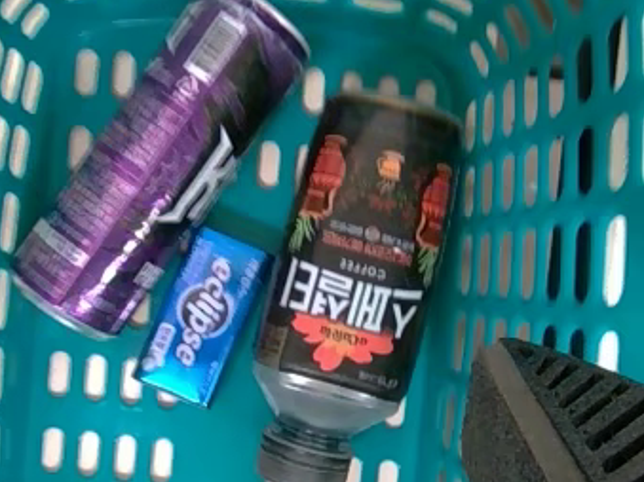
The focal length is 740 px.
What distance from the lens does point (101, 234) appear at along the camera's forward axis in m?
0.29

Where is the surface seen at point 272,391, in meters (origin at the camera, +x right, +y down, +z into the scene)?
(-0.020, 0.061, 0.296)

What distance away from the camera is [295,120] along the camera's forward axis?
1.164ft

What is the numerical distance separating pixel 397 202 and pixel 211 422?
141 millimetres

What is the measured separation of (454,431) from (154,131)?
174 mm

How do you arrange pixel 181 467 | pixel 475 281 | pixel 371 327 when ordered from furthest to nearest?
pixel 181 467 → pixel 475 281 → pixel 371 327

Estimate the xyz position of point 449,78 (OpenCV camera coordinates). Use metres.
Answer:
(0.057, -0.073, 0.349)

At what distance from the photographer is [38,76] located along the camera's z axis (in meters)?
0.33

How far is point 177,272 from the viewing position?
12.85 inches

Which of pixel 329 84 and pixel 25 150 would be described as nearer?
pixel 25 150

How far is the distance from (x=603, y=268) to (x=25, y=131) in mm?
241

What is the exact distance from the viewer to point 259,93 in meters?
0.30

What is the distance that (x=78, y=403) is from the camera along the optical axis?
343mm

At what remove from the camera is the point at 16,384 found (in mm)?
326

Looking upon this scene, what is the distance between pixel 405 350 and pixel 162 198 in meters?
0.11

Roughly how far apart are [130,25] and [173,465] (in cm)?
21.0

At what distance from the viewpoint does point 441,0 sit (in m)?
0.32

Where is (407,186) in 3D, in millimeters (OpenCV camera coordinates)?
(32, -20, 294)

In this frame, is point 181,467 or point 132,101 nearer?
point 132,101

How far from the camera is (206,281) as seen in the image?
12.84 inches

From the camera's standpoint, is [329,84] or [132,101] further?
[329,84]

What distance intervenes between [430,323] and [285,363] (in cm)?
9.1

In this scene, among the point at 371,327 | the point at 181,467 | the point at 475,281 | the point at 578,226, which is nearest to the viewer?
the point at 578,226
